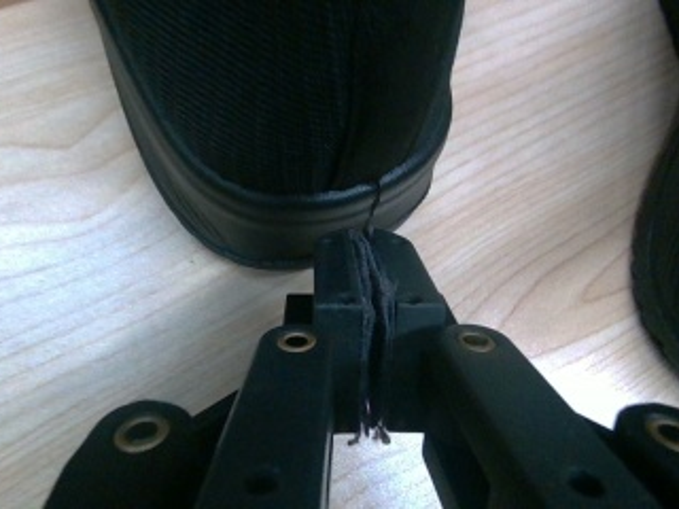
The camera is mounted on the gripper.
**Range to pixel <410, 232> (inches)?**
Approx. 5.8 inches

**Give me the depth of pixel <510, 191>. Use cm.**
Approx. 15.9 centimeters

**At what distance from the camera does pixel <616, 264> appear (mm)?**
Approx. 157 millimeters

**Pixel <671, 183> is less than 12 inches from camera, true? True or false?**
True

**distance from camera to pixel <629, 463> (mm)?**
Approx. 58 millimeters

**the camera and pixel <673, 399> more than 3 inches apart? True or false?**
True

